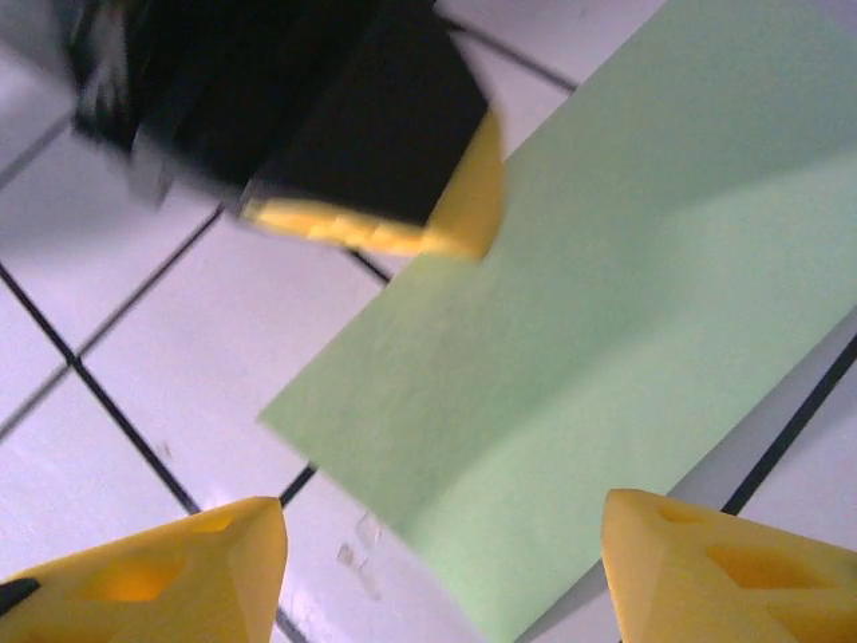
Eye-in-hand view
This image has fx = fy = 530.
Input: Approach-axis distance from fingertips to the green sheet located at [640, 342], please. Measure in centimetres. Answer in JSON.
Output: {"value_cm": 7.6}
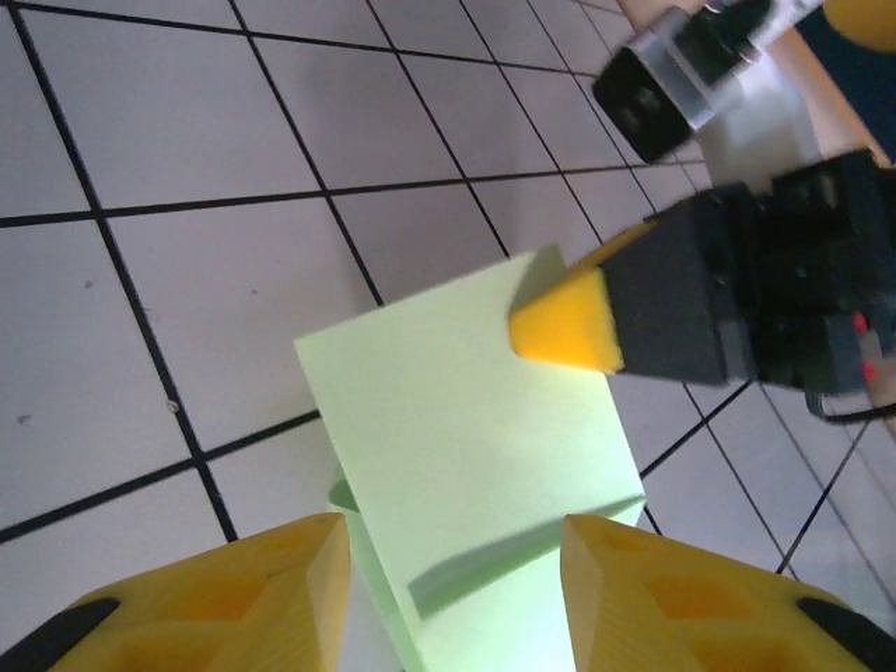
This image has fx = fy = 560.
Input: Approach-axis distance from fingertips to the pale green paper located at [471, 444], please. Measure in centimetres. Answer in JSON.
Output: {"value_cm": 8.6}
